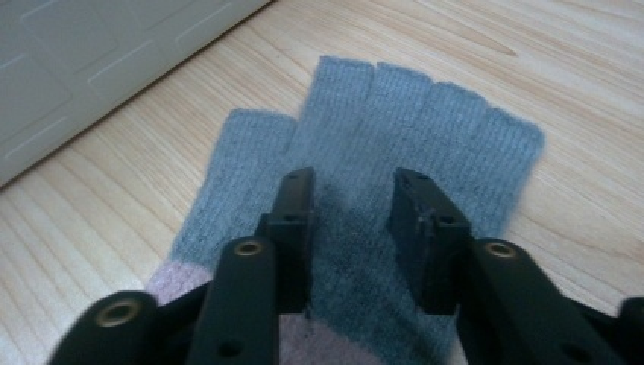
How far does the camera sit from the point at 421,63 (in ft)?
0.496

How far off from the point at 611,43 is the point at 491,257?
0.155 m

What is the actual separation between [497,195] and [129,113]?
14.7 cm

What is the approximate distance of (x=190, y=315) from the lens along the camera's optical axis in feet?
0.209

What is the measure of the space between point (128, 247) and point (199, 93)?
2.81 inches

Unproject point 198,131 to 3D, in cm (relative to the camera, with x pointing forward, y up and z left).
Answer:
(13.7, 2.1, 5.1)

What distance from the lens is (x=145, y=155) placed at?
13.3 centimetres

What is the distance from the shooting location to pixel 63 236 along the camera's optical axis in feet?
0.388

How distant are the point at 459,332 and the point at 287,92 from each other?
11.4cm

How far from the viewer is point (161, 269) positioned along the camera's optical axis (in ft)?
0.352

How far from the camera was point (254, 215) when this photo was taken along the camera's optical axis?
9.8cm

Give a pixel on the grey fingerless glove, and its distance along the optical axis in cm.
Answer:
[410, 128], 10.8 cm

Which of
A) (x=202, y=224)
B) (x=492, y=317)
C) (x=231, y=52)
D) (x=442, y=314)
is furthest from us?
(x=231, y=52)

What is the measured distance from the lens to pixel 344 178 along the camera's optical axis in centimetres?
10.1

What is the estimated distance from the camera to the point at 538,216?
0.115m

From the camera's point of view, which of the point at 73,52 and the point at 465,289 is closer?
the point at 465,289

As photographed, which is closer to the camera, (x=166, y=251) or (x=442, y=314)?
(x=442, y=314)

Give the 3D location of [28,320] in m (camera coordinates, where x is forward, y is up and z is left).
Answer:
(0.106, -0.044, 0.094)
